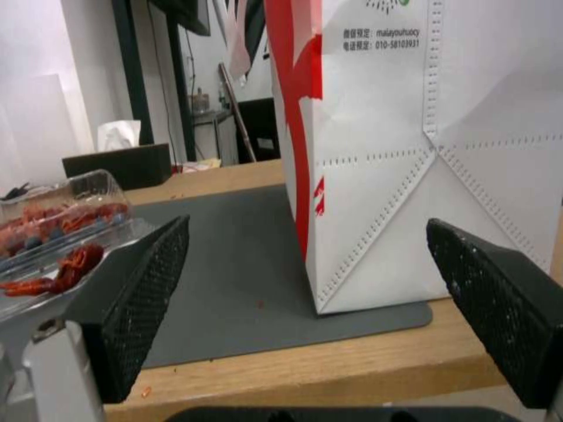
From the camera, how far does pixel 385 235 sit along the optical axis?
9.15 inches

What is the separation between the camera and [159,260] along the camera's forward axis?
0.314 ft

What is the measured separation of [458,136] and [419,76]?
4.8cm

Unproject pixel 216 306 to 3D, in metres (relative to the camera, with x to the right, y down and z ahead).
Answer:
(-0.068, 0.074, 0.289)

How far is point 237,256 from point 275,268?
2.52 inches

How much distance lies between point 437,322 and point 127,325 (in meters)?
0.237

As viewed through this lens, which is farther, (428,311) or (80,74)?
(80,74)

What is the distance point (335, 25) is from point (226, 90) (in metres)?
2.640

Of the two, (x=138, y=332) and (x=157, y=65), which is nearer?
(x=138, y=332)

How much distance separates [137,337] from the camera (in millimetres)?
83

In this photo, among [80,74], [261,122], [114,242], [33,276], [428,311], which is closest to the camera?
[428,311]

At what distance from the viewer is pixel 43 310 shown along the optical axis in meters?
0.309

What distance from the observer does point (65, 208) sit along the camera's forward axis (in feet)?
1.574

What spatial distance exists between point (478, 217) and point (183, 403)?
0.845ft

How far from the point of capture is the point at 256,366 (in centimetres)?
22.3

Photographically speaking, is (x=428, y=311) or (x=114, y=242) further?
(x=114, y=242)

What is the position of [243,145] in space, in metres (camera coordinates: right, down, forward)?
(-0.379, -0.480, 2.752)

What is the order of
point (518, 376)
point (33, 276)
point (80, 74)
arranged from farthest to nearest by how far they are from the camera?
point (80, 74), point (33, 276), point (518, 376)

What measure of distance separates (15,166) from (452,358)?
1.089 metres

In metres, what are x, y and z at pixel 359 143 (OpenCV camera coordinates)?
(0.057, -0.037, 0.210)

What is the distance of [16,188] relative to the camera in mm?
785

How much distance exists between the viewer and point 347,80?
0.659 ft

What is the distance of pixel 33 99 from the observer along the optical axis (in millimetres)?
727
